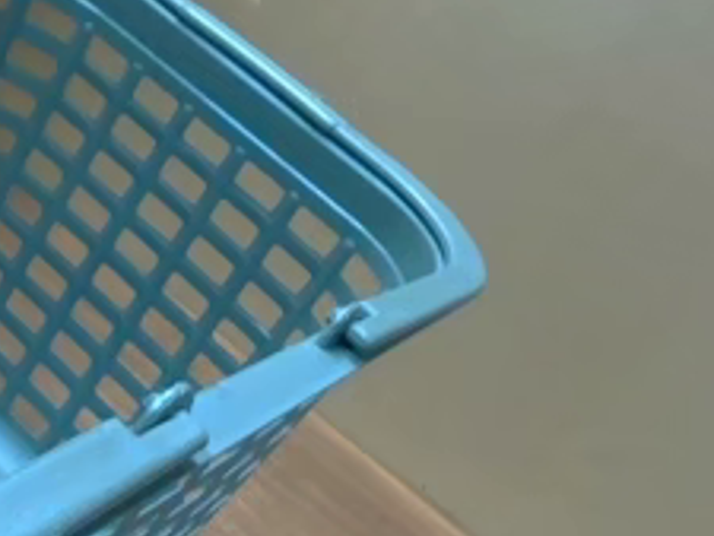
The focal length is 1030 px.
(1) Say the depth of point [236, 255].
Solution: Around 48.5 cm.
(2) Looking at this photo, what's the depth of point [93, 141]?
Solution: Around 50.6 cm.
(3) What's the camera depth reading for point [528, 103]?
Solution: Around 71.4 cm.
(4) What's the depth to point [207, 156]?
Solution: Around 52.8 cm.
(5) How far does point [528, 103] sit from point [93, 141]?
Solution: Around 32.7 cm.
